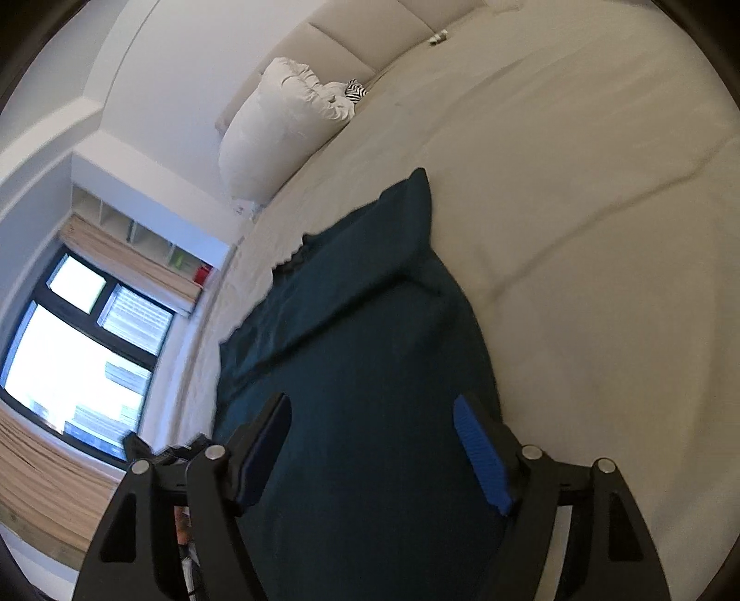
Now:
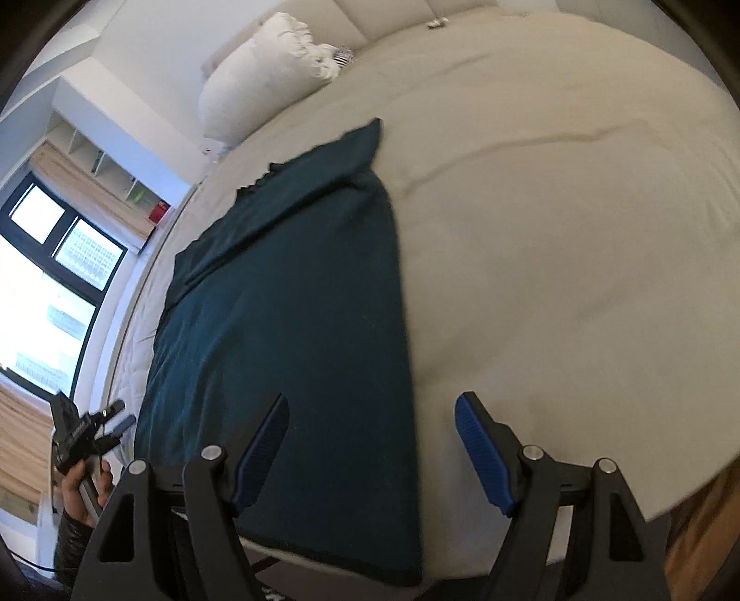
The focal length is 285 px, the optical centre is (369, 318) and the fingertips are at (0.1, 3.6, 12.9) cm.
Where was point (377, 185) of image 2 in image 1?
[449, 284]
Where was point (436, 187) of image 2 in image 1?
[536, 289]
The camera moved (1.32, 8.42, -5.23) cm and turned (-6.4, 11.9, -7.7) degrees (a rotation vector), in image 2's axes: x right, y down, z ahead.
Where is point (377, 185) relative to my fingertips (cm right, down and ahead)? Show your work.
Same point in image 1: (449, 284)
Lens distortion: too large to triangulate
Estimated depth: about 24.2 cm
Right of the camera: about 0.7 cm
Down from the camera: about -12.3 cm
From the fingertips = (right, down, depth) - fingertips = (0.7, -12.3, 24.2) - (0.1, 3.6, 12.9) = (0.6, -15.9, 11.3) cm
Would the fingertips close on that exact spot? no
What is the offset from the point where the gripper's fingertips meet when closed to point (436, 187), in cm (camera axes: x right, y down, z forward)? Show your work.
Same point in image 1: (536, 289)
Lens distortion: too large to triangulate
Estimated depth: about 21.6 cm
Right of the camera: about 5.6 cm
Down from the camera: about -11.0 cm
From the fingertips = (right, down, depth) - fingertips = (5.6, -11.0, 21.6) - (0.1, 3.6, 12.9) = (5.5, -14.6, 8.7) cm
Would the fingertips close on that exact spot? no
